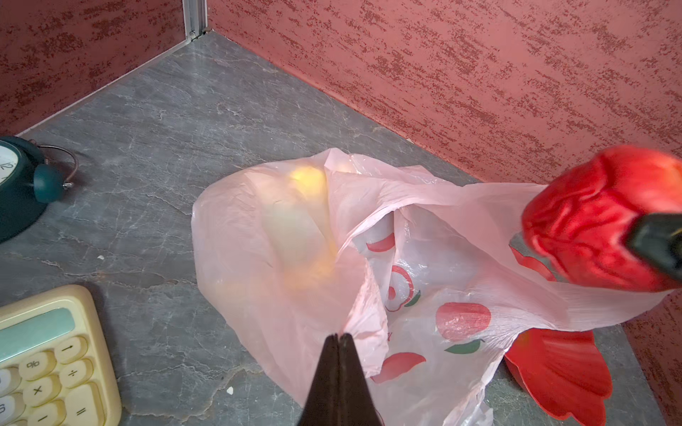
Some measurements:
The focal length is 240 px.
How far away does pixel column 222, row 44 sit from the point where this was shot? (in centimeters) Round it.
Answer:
52 cm
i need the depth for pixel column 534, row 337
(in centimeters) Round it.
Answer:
43 cm
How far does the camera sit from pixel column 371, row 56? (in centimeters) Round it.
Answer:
52 cm
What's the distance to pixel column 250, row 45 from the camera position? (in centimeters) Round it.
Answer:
56 cm
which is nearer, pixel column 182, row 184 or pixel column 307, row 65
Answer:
pixel column 182, row 184
